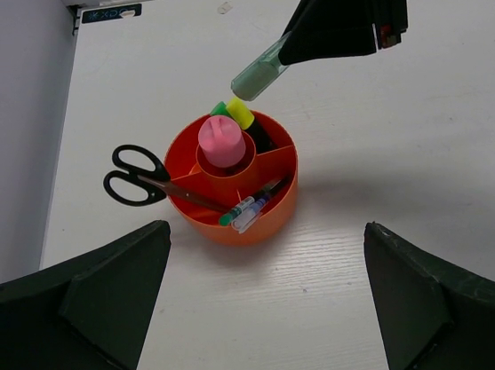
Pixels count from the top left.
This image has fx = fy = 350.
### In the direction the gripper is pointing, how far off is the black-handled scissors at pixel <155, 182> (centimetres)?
14.9

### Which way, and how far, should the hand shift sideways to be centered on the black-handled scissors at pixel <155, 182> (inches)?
left: 4.8

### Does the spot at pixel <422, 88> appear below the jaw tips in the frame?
no

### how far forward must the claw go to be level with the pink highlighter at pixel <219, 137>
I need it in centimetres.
15.9

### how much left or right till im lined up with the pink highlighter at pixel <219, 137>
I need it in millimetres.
left: 49

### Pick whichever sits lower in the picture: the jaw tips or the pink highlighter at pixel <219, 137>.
the jaw tips

